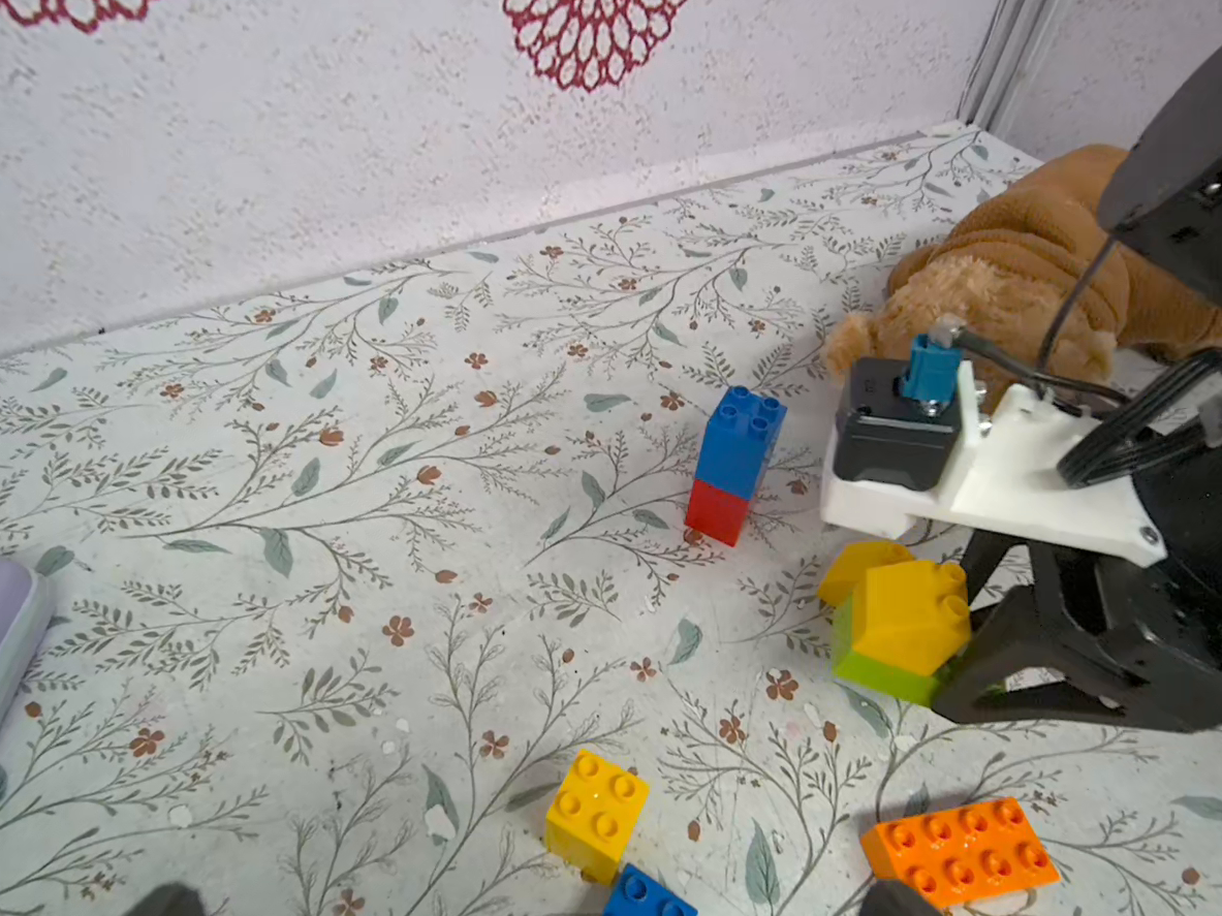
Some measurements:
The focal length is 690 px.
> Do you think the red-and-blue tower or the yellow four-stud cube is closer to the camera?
yellow four-stud cube
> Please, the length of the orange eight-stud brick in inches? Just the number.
2.7
